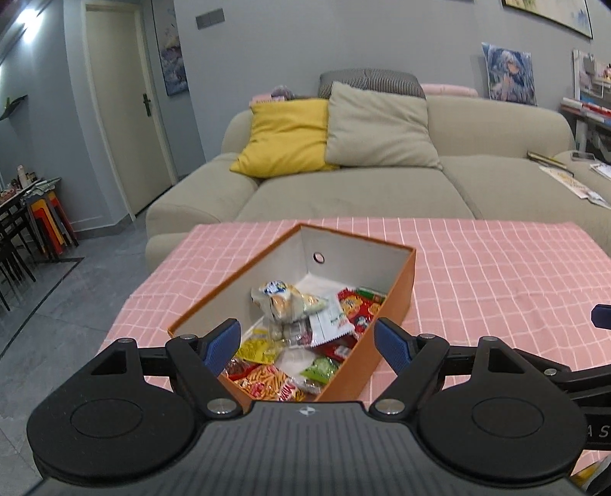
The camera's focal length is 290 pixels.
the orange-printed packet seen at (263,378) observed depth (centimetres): 30.9
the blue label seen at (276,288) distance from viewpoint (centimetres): 39.1
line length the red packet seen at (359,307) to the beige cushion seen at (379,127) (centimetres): 81.3
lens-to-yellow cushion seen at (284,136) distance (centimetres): 108.0
